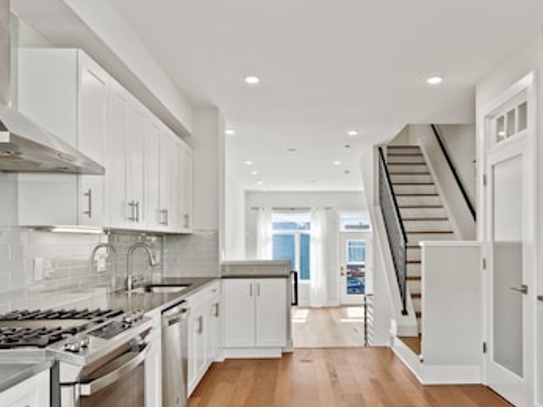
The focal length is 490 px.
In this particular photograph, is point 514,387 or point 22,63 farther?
point 514,387

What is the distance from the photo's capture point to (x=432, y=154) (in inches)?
310

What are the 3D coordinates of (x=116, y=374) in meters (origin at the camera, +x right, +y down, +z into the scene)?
(-0.67, 0.75, 2.16)

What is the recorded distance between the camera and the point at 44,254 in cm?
300

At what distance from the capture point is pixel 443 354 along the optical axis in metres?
4.42

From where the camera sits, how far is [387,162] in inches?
323

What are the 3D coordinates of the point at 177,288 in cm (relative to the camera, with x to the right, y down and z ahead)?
(-84, 78, 448)

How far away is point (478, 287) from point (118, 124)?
337 centimetres

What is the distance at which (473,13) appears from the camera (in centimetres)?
316

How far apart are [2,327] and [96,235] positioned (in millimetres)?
1601

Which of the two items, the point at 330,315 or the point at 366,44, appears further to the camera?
the point at 330,315

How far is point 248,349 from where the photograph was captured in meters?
5.59

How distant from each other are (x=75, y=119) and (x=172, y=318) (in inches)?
56.7

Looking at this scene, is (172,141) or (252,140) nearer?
(172,141)

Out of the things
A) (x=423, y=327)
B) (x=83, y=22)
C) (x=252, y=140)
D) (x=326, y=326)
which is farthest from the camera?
(x=326, y=326)

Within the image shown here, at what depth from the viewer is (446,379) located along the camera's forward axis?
4373 millimetres

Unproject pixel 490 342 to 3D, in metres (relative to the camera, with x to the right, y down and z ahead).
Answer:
(1.97, 1.24, 4.22)

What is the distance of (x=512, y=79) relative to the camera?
12.6ft

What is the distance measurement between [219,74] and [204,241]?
193cm

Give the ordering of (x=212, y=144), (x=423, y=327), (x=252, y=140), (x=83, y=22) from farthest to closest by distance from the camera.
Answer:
(x=252, y=140) → (x=212, y=144) → (x=423, y=327) → (x=83, y=22)

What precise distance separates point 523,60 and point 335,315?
7.54 m

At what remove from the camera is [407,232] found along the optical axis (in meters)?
6.83

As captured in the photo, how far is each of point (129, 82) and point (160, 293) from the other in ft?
5.31
